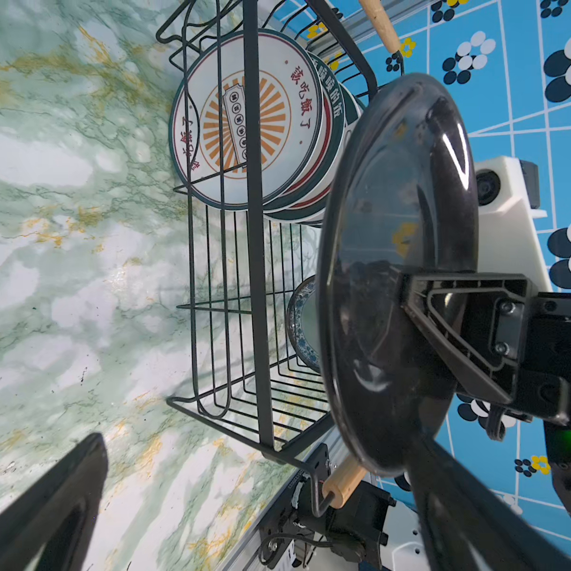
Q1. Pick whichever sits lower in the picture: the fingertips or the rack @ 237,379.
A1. The fingertips.

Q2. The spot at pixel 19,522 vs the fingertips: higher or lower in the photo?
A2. Lower.

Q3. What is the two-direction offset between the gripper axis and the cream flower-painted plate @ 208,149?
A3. 0.049 m left; 0.035 m up.

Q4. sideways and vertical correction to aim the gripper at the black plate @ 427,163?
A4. 0.092 m right; 0.058 m up.

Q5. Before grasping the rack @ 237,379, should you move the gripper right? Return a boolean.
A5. False

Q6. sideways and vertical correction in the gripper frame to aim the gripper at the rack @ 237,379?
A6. 0.018 m left; 0.245 m down.

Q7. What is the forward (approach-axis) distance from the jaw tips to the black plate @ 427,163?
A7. ~0.109 m.

